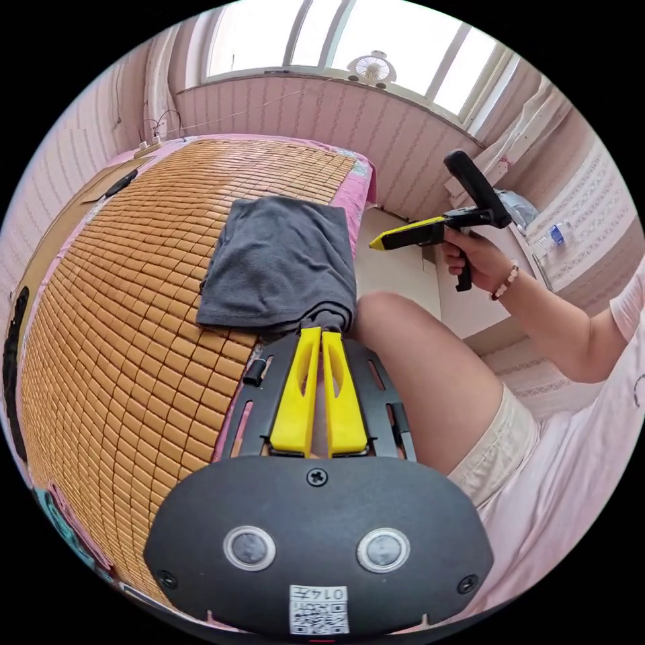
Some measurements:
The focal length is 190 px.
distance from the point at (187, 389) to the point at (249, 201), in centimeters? 35.3 centimeters.
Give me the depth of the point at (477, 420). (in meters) 0.140 meters.
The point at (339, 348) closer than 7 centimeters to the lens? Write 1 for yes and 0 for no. 0
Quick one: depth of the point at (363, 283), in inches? 40.3 inches.
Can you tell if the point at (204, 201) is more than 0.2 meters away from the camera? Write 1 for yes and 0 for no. 1
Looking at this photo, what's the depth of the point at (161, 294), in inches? 8.9 inches.
